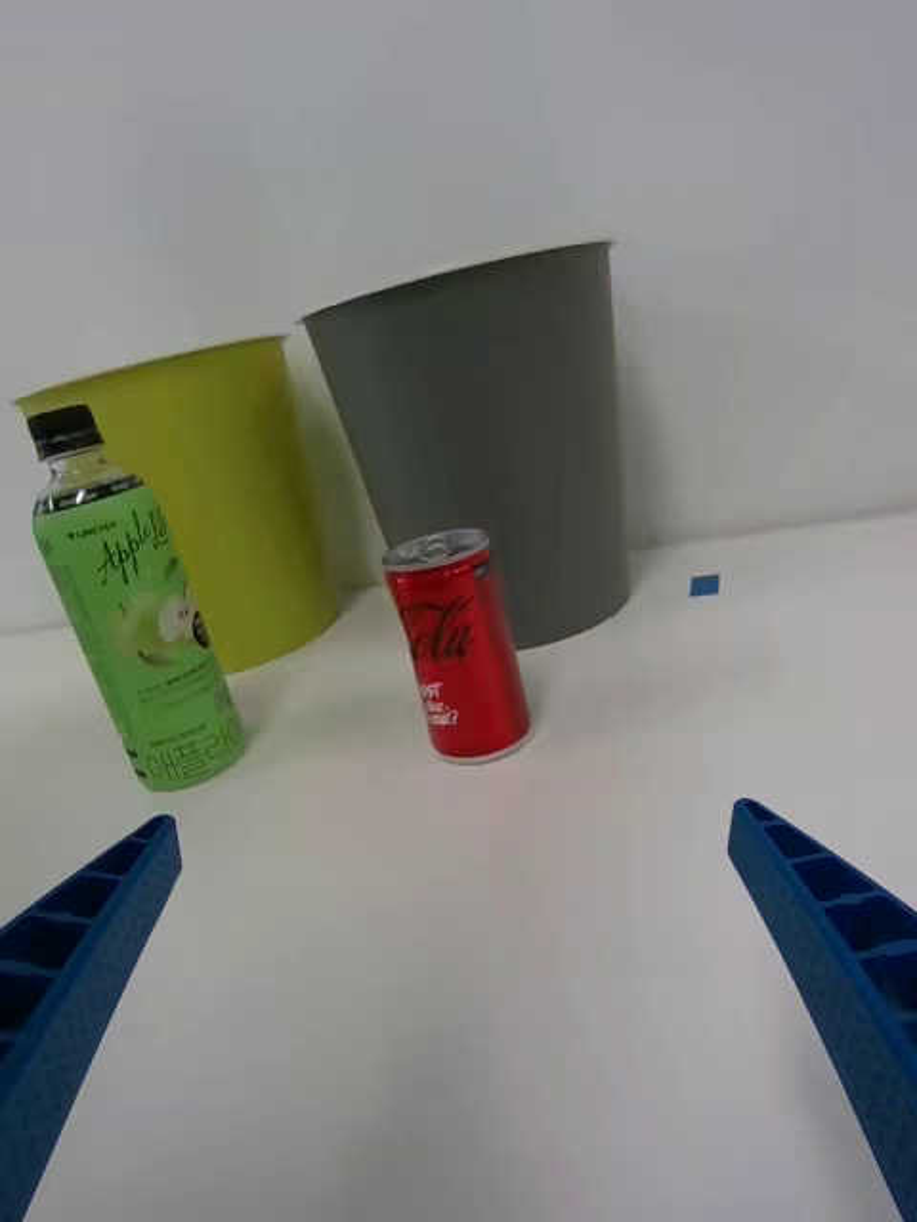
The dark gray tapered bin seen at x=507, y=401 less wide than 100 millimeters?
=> no
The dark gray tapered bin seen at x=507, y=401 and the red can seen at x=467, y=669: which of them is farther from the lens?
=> the dark gray tapered bin
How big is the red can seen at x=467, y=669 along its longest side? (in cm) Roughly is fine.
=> 11 centimeters
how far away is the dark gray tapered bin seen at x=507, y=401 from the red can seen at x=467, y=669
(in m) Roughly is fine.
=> 0.17 meters
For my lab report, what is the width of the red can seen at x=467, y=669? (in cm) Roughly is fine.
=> 5 centimeters
